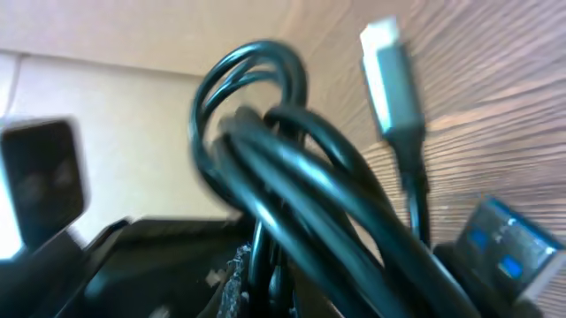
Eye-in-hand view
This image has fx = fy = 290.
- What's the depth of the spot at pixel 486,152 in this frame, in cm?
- 23.3 centimeters
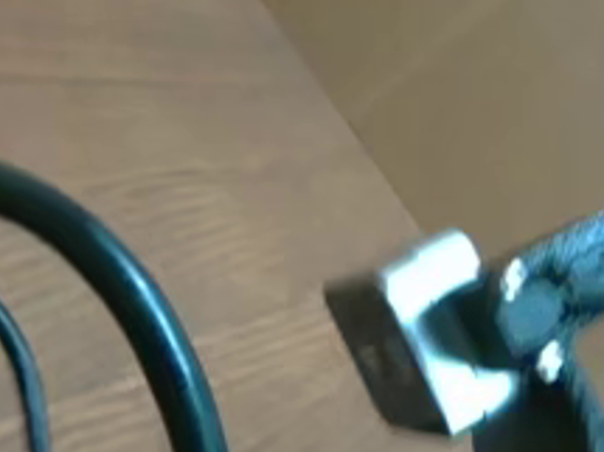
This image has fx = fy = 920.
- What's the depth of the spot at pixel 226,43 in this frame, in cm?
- 87.1 centimeters
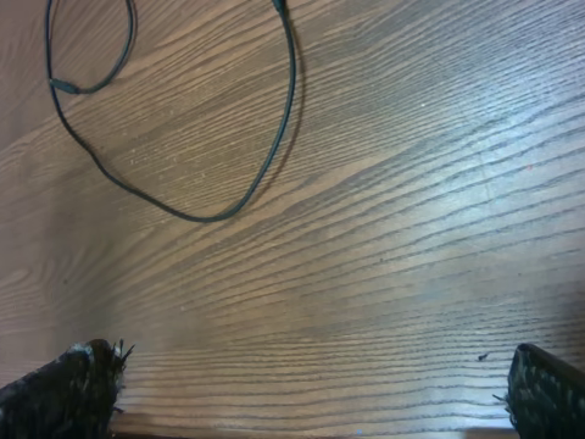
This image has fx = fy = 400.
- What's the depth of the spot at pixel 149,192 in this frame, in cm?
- 39.3 centimeters
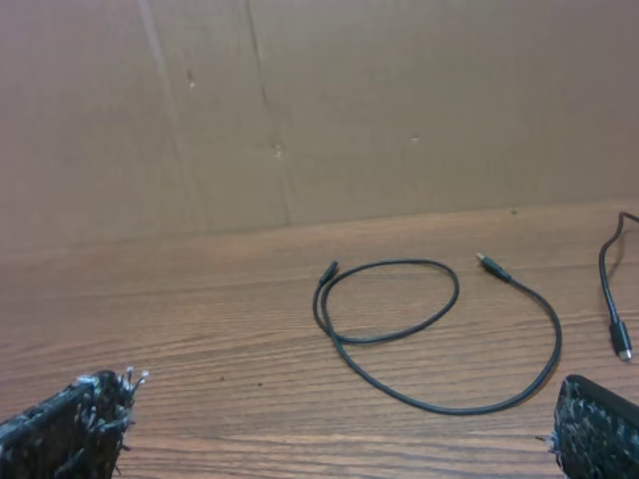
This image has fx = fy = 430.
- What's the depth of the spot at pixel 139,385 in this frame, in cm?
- 39.3 centimeters
